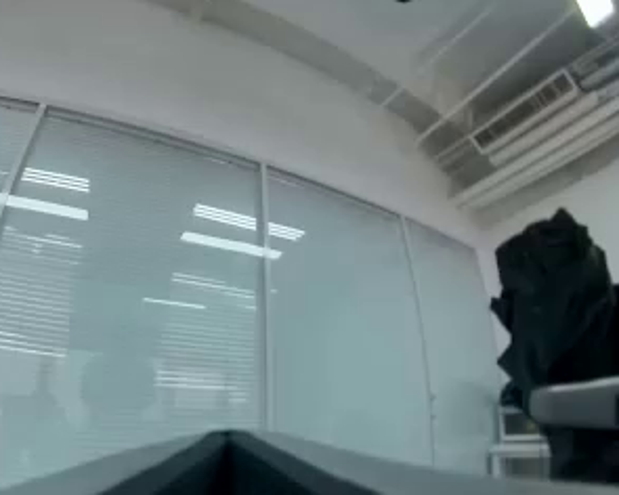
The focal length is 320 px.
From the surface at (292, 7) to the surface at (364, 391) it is 269.8 cm.
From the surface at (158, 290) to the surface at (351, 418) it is 123.9 cm.
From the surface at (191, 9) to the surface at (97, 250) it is 222.3 cm.
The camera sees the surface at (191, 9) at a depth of 216.6 cm.
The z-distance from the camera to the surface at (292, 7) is 218.6 cm.
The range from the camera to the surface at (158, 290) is 126.4 cm.
